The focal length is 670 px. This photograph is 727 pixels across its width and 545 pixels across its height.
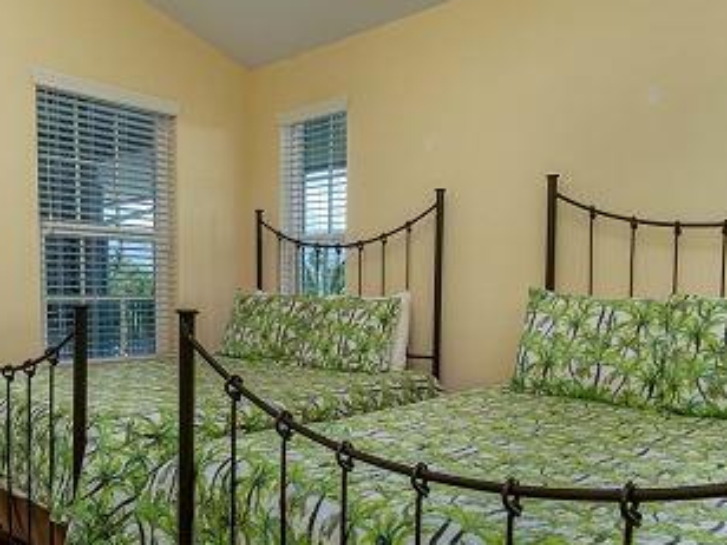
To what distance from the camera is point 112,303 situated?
12.1ft

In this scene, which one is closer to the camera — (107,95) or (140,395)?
(140,395)

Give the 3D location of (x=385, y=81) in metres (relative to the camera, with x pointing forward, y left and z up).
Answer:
(3.65, -0.10, 0.98)

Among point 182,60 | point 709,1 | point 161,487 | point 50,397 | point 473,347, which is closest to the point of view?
point 161,487

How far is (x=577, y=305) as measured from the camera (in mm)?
2496

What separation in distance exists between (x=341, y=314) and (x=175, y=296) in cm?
125

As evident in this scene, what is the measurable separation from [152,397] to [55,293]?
1.52 meters

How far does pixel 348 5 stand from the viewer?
3.53 m

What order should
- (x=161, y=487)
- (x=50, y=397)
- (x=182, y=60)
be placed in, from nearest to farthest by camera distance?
1. (x=161, y=487)
2. (x=50, y=397)
3. (x=182, y=60)

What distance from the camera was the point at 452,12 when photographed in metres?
3.42

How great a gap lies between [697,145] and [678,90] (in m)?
0.23

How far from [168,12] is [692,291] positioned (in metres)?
3.05

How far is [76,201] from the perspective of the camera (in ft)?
11.6

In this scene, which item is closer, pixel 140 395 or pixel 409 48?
pixel 140 395

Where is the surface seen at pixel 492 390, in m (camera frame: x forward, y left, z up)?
(2.55, -0.48, -0.46)

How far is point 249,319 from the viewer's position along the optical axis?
3.57 m

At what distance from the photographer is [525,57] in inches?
124

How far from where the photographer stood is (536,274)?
305 cm

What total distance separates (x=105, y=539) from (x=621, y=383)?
1.66 metres

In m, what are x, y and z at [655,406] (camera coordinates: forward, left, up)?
(2.14, -0.90, -0.43)

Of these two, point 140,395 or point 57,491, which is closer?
point 57,491

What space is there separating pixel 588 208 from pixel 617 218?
0.40ft

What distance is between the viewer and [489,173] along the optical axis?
324 centimetres
